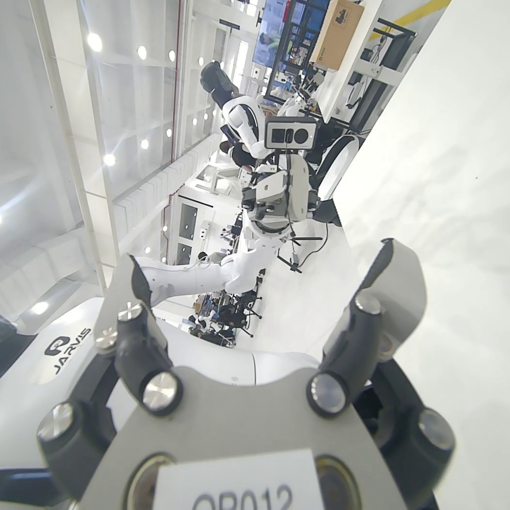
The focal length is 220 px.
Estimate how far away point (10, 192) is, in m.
3.189
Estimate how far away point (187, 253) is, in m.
5.911
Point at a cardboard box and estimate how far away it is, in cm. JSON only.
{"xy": [343, 15], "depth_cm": 121.3}
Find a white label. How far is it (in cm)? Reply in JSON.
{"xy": [281, 480], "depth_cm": 4.4}
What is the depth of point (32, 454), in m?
0.260
